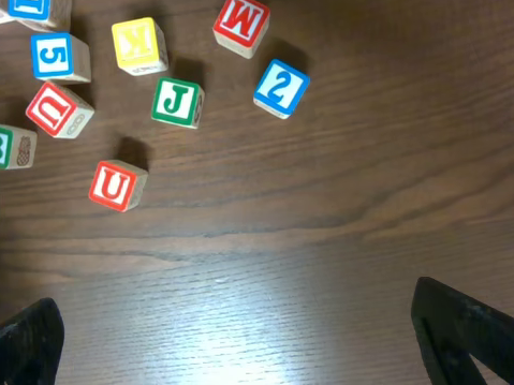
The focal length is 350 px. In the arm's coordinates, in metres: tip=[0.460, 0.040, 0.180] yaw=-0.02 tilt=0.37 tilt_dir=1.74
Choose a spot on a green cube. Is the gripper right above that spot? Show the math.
Green cube: at (179, 94)
Spot straight below the gripper: (243, 219)
Gap right in the image ≈ -0.044 m
Gap up in the image ≈ 0.092 m
Image right, in the arm's axes = (cos(yaw), sin(yaw)) = (cos(-0.02), sin(-0.02)) = (1.000, -0.020)
Image up, in the arm's axes = (-sin(yaw), cos(yaw)) = (0.020, 1.000)
Move = gap right × image right + gap up × image up = -0.044 × (1.000, -0.020) + 0.092 × (0.020, 1.000) = (-0.042, 0.093) m
Target = tip + move = (0.460, 0.040) + (-0.042, 0.093) = (0.418, 0.133) m
Length of the move = √((-0.042)² + 0.093²) = 0.102 m
Lined up (within 0.02 m)? 0.102 ≥ 0.02, so no
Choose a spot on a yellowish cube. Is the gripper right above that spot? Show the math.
Yellowish cube: at (138, 35)
Spot straight below the gripper: (243, 219)
Gap right in the image ≈ -0.072 m
Gap up in the image ≈ 0.134 m
Image right, in the arm's axes = (cos(yaw), sin(yaw)) = (cos(-0.02), sin(-0.02)) = (1.000, -0.020)
Image up, in the arm's axes = (-sin(yaw), cos(yaw)) = (0.020, 1.000)
Move = gap right × image right + gap up × image up = -0.072 × (1.000, -0.020) + 0.134 × (0.020, 1.000) = (-0.069, 0.135) m
Target = tip + move = (0.460, 0.040) + (-0.069, 0.135) = (0.391, 0.175) m
Length of the move = √((-0.069)² + 0.135²) = 0.152 m
Lined up (within 0.02 m)? 0.152 ≥ 0.02, so no
